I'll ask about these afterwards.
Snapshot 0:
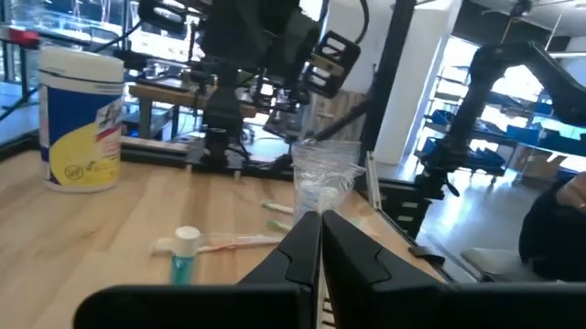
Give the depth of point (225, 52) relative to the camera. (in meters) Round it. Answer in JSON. {"result_m": 0.23}
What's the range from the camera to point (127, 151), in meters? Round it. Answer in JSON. {"result_m": 0.65}
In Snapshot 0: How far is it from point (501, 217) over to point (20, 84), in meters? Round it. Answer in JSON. {"result_m": 6.25}
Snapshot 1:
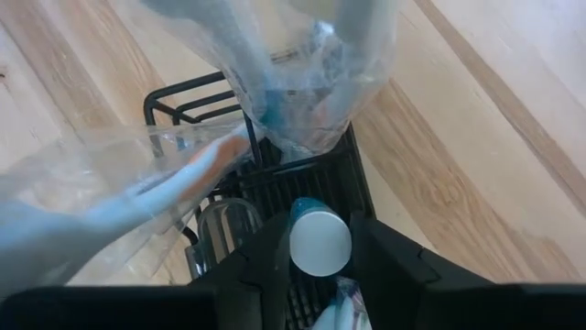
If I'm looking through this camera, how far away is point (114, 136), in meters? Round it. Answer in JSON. {"result_m": 0.22}
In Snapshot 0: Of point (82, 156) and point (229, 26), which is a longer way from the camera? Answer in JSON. {"result": "point (82, 156)"}
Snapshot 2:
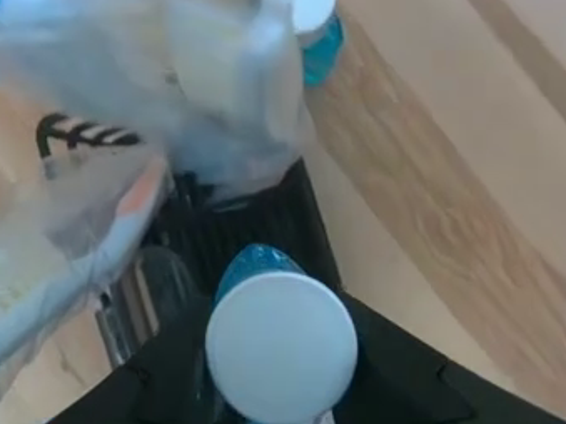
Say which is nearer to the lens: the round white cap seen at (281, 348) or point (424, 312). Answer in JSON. {"result": "round white cap seen at (281, 348)"}
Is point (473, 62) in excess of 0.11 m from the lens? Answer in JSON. {"result": true}
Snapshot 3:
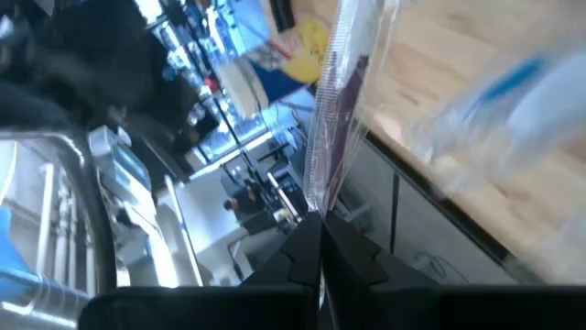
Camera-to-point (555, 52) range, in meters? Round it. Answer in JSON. {"result_m": 0.23}
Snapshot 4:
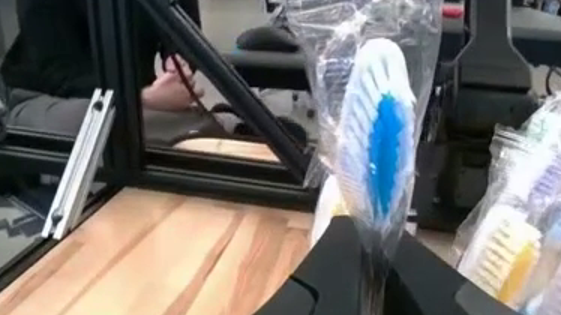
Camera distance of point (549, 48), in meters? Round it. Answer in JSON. {"result_m": 0.83}
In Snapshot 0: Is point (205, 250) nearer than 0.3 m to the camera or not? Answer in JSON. {"result": false}
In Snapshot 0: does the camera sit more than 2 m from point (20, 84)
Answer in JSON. {"result": true}
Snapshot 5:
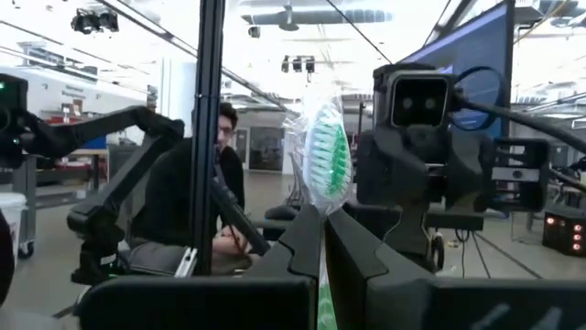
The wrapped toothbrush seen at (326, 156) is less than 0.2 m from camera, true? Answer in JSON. {"result": true}
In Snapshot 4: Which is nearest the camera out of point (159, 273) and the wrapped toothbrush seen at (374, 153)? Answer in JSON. {"result": "wrapped toothbrush seen at (374, 153)"}
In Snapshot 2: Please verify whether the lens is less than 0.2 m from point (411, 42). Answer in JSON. {"result": false}
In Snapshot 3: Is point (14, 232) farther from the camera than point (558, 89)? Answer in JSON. {"result": true}
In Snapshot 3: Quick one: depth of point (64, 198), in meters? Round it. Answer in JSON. {"result_m": 3.19}
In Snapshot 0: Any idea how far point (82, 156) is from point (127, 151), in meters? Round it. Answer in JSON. {"result_m": 0.20}
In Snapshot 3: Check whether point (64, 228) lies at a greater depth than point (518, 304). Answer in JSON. {"result": true}
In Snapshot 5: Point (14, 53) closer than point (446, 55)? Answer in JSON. {"result": false}
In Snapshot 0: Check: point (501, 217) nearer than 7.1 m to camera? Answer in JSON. {"result": true}
